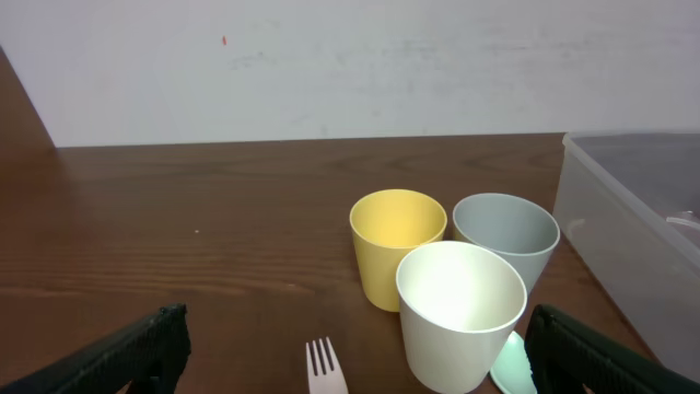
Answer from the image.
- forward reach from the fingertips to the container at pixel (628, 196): 16.2 centimetres
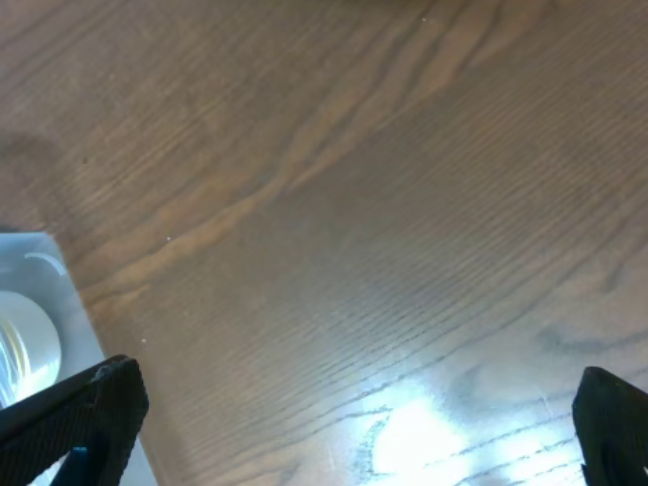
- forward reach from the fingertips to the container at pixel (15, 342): 15.9 centimetres
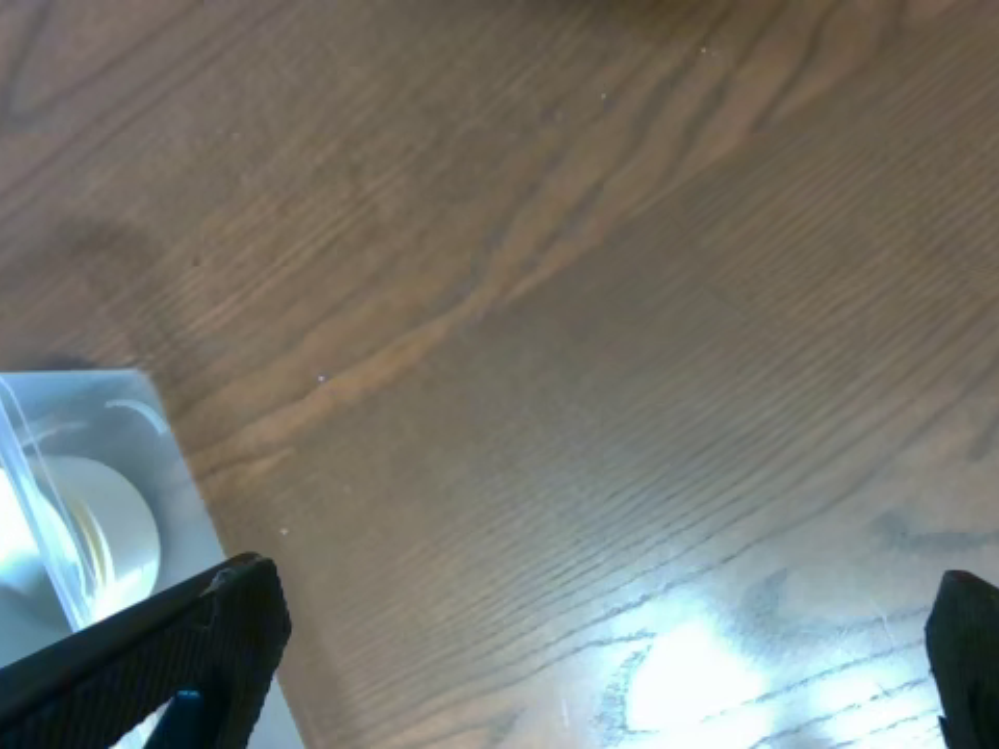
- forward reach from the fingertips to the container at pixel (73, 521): 15.4 centimetres
